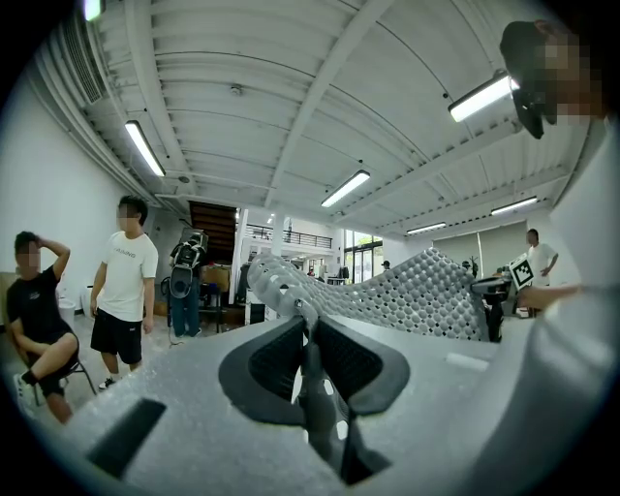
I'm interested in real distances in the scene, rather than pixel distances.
1. Please determine how far apart pixel (331, 231) and pixel (305, 182) are.
about 2.5 meters
2. the depth at pixel (435, 215)?
about 3.1 meters
3. How far is pixel (211, 297) to pixel (399, 238)?
about 5.6 meters
4. Is pixel (211, 297) farther from the camera than pixel (331, 231), or is it the other way around?
pixel (331, 231)
